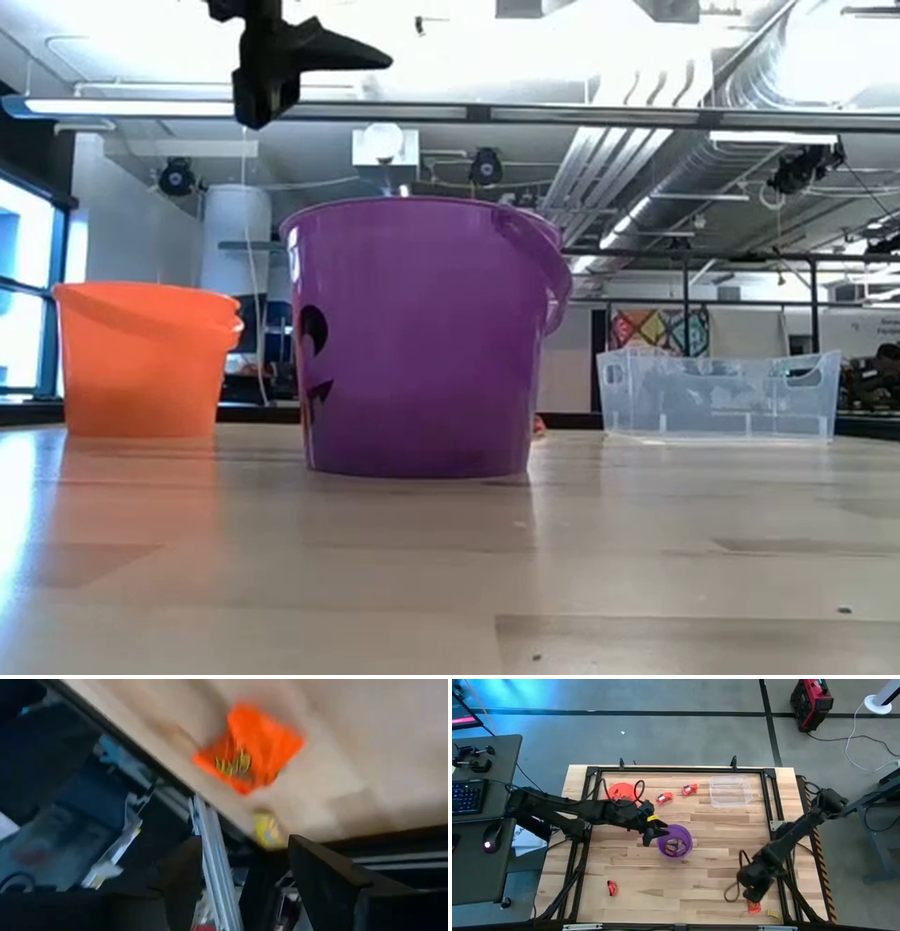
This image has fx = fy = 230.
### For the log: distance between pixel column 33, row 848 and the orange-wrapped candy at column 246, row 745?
147.6 cm.

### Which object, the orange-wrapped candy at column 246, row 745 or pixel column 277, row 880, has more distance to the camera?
Pixel column 277, row 880.

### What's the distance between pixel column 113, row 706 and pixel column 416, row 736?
19.3 cm.

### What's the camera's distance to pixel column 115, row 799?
114.1 cm.

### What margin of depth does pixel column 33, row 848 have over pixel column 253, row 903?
93.2 cm.

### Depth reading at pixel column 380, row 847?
17.4 cm.

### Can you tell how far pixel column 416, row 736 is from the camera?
11.3 cm.

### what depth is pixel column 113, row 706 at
16.9 cm.

